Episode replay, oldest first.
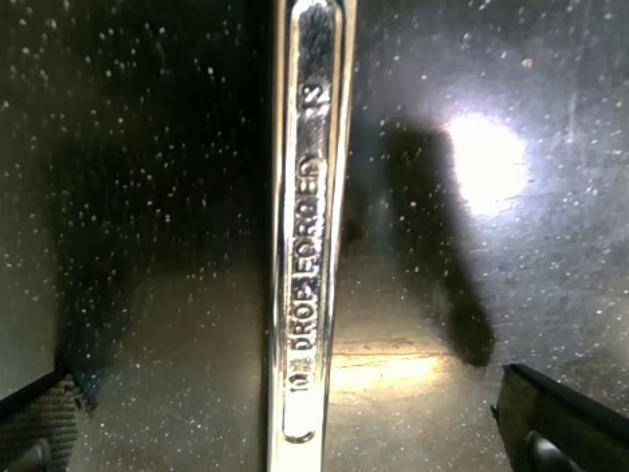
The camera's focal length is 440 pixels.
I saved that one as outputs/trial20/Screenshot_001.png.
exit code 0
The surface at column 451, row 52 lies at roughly 8 cm from the camera.
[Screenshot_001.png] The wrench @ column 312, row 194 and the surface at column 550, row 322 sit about 6 cm from each other.
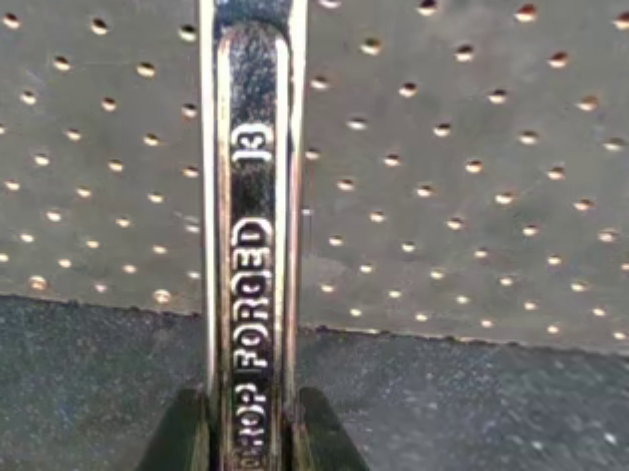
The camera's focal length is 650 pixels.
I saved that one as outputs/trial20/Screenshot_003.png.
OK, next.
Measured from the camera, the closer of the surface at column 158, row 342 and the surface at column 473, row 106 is the surface at column 473, row 106.
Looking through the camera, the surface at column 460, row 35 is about 18 cm away.
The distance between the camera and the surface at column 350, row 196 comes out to 23 cm.
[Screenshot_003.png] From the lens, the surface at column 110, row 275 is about 26 cm away.
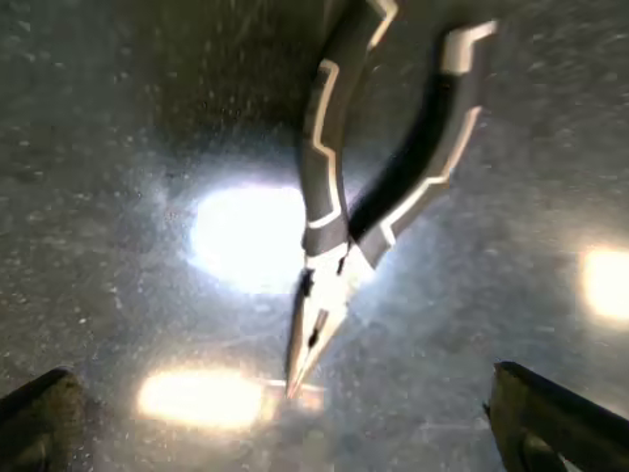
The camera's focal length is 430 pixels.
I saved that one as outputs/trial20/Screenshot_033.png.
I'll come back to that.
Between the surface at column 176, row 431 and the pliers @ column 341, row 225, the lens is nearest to the pliers @ column 341, row 225.
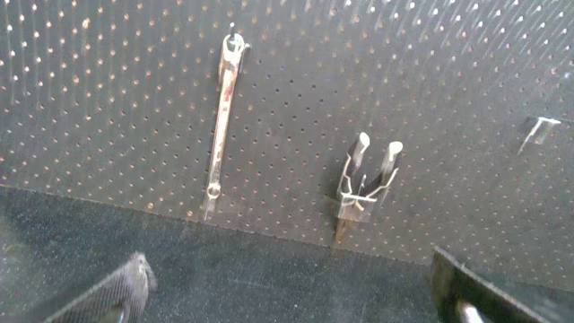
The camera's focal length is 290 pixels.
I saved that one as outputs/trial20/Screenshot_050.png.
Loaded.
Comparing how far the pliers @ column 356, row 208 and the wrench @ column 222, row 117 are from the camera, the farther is the pliers.
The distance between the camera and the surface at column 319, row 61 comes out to 32 cm.
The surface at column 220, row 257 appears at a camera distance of 37 cm.
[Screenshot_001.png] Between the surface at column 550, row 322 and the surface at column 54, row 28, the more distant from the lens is the surface at column 550, row 322.
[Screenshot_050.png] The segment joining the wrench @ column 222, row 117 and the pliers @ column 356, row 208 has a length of 21 cm.
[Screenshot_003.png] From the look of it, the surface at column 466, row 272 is 25 cm from the camera.
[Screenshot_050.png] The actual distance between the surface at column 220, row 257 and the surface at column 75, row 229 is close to 18 cm.
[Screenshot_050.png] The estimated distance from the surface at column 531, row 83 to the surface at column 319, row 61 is 25 cm.
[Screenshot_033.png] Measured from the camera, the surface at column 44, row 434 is 8 cm away.
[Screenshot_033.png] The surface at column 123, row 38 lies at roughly 14 cm from the camera.
